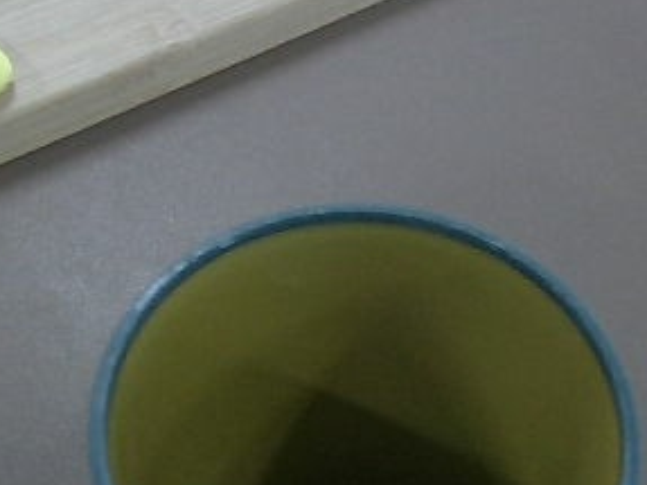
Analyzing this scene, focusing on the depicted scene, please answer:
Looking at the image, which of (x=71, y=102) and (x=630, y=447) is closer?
(x=630, y=447)

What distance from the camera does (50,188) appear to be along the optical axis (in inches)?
12.19

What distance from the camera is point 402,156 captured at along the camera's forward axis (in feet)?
1.07

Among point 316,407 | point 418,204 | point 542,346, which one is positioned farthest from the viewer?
point 418,204

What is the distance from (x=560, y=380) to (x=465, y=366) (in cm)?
2.4

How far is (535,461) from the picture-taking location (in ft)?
0.63

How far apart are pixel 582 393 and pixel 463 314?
2.8 cm

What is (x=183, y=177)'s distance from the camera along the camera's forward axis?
31.6cm

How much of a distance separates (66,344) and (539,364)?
14.1cm

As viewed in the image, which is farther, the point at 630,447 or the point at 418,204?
the point at 418,204

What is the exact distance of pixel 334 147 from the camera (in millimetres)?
327

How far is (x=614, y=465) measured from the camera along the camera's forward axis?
6.15 inches

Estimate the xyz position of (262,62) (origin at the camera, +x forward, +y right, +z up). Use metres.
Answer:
(0.351, -0.020, 0.059)

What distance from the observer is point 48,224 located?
0.987 feet

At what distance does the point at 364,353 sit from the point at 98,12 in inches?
7.10

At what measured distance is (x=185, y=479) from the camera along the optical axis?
0.679 feet

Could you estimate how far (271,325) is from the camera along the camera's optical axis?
19.3 centimetres

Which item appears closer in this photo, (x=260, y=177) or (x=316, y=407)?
(x=316, y=407)

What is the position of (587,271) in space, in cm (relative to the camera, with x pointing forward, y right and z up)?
(29.9, 7.6, -0.8)

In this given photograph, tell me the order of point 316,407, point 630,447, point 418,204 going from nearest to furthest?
1. point 630,447
2. point 316,407
3. point 418,204

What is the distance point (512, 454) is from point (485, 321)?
31 millimetres

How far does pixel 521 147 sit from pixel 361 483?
139 mm

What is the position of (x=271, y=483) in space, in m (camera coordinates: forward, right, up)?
(0.233, -0.012, -0.054)
